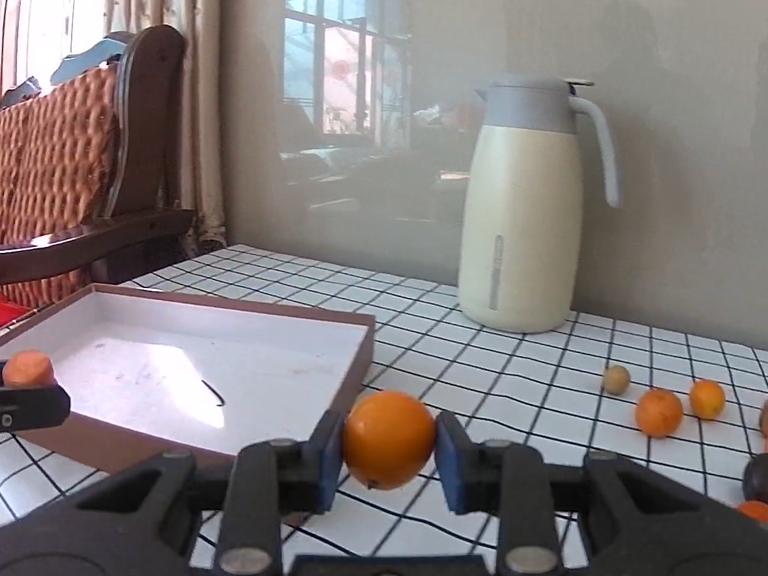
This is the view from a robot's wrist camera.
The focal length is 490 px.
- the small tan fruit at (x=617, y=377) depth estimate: 38 centimetres
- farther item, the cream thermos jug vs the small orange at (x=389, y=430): the cream thermos jug
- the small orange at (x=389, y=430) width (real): 2 centimetres
